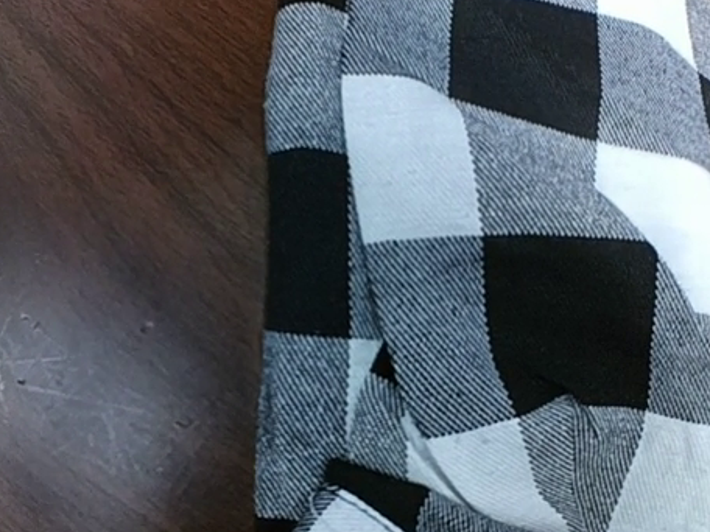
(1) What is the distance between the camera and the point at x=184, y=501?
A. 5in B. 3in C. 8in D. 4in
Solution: D. 4in
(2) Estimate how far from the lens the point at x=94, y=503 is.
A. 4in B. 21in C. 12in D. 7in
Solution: A. 4in
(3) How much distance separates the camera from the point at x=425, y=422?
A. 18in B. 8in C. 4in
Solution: C. 4in
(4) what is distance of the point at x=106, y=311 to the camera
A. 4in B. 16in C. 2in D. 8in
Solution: A. 4in
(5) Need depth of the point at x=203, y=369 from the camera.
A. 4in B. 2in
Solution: A. 4in
